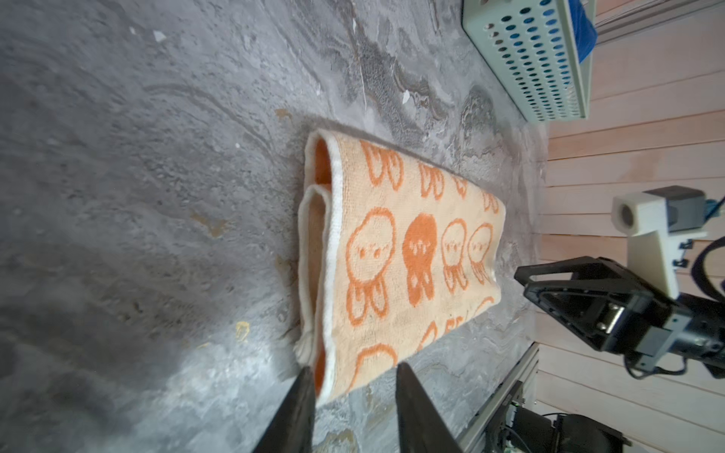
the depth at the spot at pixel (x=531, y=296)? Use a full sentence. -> The estimated depth of the spot at pixel (x=531, y=296) from the camera is 26.3 cm.
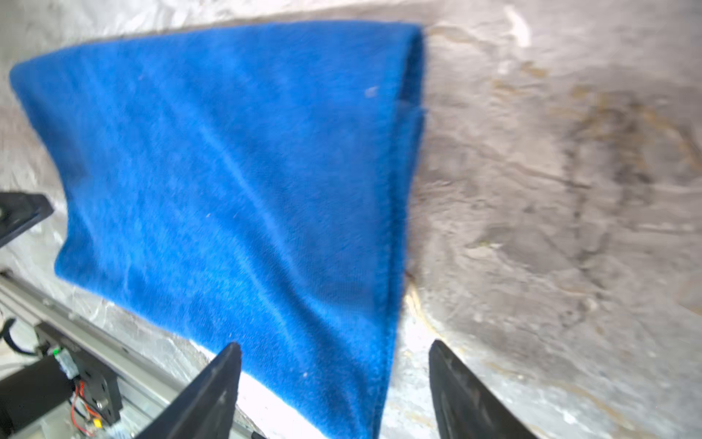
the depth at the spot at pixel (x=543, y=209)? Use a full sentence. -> The estimated depth of the spot at pixel (x=543, y=209) from the camera is 8.4 cm.
